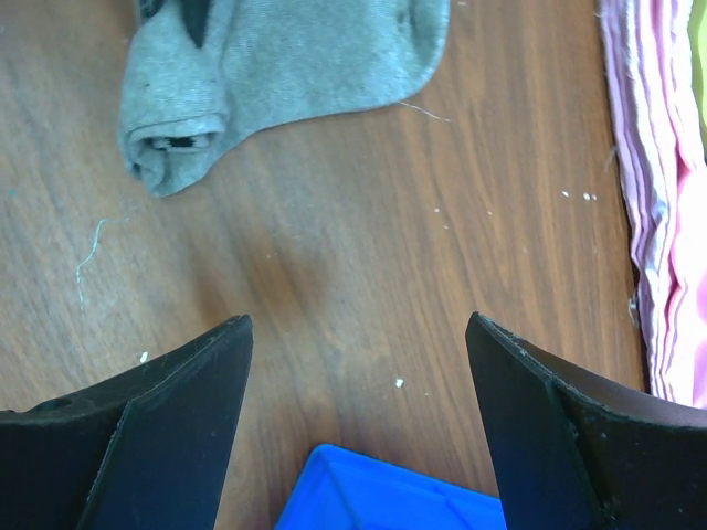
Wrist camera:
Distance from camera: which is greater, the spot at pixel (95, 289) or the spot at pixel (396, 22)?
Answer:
spot at pixel (396, 22)
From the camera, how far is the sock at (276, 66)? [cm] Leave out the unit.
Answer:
21.2
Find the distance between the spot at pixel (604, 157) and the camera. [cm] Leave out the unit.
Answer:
29.6
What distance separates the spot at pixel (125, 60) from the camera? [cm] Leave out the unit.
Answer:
19.3
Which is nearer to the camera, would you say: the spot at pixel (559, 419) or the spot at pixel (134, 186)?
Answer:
spot at pixel (559, 419)
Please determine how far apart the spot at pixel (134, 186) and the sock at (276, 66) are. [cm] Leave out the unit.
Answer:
8.9
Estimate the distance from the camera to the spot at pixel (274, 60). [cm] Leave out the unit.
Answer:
21.1
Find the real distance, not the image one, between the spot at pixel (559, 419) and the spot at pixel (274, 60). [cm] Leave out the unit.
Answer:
20.1
